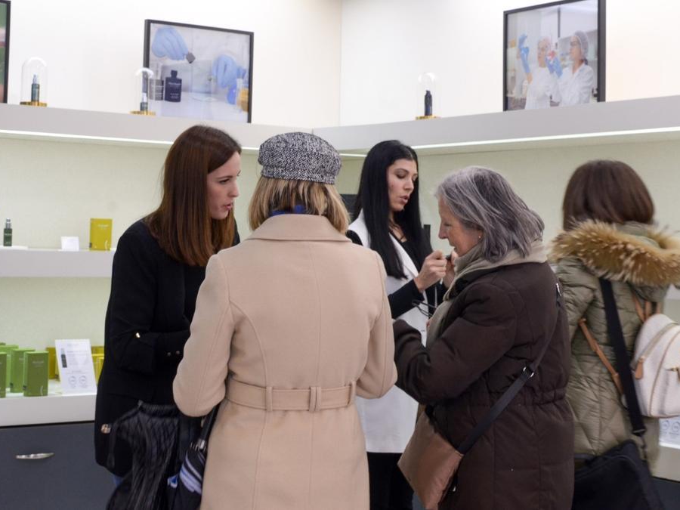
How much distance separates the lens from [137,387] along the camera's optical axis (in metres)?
2.71

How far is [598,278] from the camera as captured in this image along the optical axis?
9.07ft

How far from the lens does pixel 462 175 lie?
100 inches

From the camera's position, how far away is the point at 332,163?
226cm

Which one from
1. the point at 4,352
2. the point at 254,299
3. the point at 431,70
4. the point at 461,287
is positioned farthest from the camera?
the point at 431,70

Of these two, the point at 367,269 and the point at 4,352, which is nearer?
the point at 367,269

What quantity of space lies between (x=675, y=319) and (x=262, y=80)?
2779 millimetres

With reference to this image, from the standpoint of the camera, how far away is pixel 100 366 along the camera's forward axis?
4644mm

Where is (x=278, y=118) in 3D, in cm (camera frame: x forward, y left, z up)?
(566, 38, 83)

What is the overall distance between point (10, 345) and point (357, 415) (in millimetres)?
2897

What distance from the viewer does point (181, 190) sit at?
271 cm

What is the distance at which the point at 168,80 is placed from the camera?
4.89 m

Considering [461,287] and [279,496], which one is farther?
[461,287]

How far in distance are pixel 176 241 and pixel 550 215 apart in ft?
8.13

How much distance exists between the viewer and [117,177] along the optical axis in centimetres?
503

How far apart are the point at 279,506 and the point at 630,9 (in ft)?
10.4

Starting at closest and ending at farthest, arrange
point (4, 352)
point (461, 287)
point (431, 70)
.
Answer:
1. point (461, 287)
2. point (4, 352)
3. point (431, 70)

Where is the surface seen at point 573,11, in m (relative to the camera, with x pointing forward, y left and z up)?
(4.30, -1.08, 1.13)

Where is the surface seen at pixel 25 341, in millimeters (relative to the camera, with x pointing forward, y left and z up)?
(4825, 1633, -451)

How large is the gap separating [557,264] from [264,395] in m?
1.16

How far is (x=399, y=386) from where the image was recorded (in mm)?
2561

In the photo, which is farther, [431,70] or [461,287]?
[431,70]

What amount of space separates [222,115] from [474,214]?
2.78m
